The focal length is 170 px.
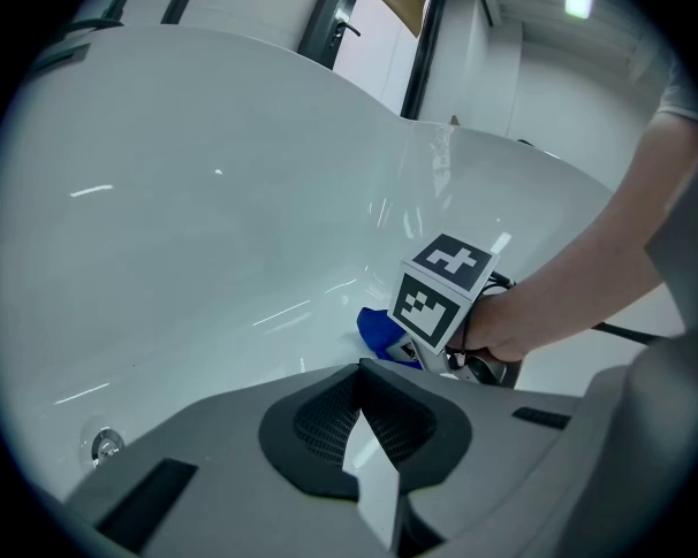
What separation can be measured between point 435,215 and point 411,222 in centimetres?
5.7

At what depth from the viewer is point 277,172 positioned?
0.253 m

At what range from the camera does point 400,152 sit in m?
0.377

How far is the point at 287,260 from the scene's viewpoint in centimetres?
32.8

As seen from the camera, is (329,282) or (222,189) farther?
(329,282)

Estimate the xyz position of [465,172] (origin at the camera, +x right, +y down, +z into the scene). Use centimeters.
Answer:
(25.5, -23.7, 30.2)

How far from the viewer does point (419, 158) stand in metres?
0.358

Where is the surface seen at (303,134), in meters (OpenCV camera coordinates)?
(-0.080, -0.249, 0.244)

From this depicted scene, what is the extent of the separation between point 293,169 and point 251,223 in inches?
4.60

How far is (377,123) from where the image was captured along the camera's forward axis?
0.328 meters

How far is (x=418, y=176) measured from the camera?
1.193ft

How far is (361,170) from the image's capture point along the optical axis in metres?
0.353

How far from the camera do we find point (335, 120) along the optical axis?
0.266 meters

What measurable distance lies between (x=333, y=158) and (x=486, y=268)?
0.330 metres

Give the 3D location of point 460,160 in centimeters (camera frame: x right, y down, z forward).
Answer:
(24.7, -26.9, 30.5)

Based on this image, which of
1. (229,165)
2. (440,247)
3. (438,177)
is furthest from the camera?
(438,177)

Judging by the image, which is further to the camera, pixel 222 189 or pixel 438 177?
pixel 438 177

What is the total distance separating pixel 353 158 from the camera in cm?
32.9

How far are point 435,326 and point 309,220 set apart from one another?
29.2 centimetres

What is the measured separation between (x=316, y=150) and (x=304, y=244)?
0.590 feet

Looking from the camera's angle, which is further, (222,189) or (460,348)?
(222,189)

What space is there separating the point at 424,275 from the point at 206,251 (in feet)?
1.027

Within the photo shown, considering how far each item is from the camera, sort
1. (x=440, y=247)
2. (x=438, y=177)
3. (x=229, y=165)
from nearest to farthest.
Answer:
(x=440, y=247), (x=229, y=165), (x=438, y=177)
